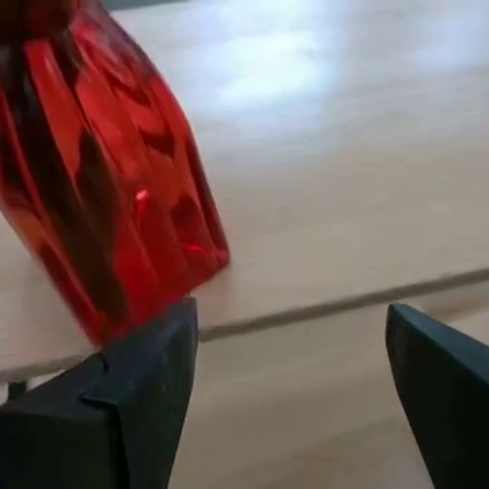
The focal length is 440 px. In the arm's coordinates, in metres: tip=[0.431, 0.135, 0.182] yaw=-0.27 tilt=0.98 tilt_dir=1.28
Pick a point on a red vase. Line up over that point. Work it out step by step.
Red vase: pixel (67, 116)
Going straight down, the gripper lands at: (269, 462)
Error right in the image ≈ -0.057 m
Error up in the image ≈ 0.038 m
Image right, in the arm's axes = (cos(yaw), sin(yaw)) = (cos(-0.27), sin(-0.27)) = (0.964, -0.267)
Image up, in the arm's axes = (-sin(yaw), cos(yaw)) = (0.267, 0.964)
Move = error right · image right + error up · image up = -0.057 · (0.964, -0.267) + 0.038 · (0.267, 0.964) = (-0.045, 0.052) m
Target = tip + move = (0.431, 0.135) + (-0.045, 0.052) = (0.386, 0.187) m
Distance to move = √((-0.045)² + 0.052²) = 0.069 m
Lined up already (within 0.02 m)? 0.069 ≥ 0.02, so no
